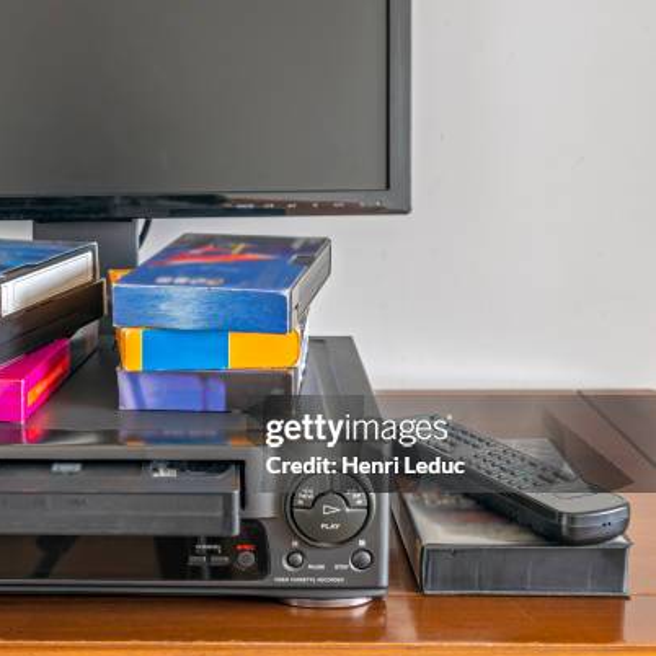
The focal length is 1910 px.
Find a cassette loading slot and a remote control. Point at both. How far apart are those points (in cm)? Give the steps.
Cassette loading slot: pixel (66, 496), depth ≈ 108.5 cm
Remote control: pixel (527, 488), depth ≈ 116.6 cm
Offset in the image plane ≈ 27.8 cm
Depth offset = 116.6 - 108.5 = 8.1 cm
Total distance = √(offset in the image plane² + depth offset²) = √(27.8² + 8.1²) = 29.0 cm
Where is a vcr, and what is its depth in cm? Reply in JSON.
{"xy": [72, 500], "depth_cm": 108.5}
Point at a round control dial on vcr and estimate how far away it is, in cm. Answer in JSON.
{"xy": [328, 509], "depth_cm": 109.4}
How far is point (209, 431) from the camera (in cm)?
111.6
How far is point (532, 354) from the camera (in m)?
1.519
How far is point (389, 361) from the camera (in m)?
1.529
